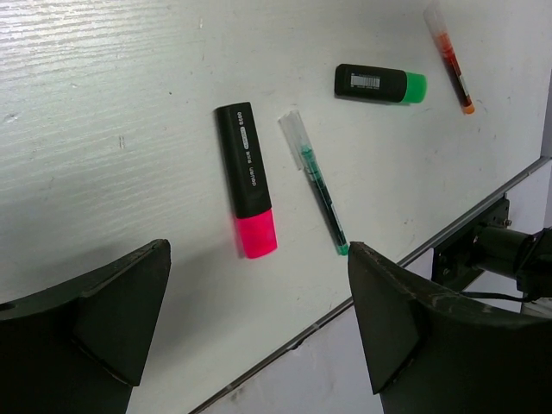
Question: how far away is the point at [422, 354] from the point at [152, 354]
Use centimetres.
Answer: 19.6 centimeters

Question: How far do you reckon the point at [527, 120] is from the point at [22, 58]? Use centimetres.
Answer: 62.4 centimeters

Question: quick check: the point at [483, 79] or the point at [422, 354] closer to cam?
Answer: the point at [422, 354]

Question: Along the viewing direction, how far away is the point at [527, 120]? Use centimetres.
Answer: 51.1 centimeters

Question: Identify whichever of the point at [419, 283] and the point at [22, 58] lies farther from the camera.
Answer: the point at [22, 58]

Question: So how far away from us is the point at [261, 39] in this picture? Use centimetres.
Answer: 22.0 centimeters

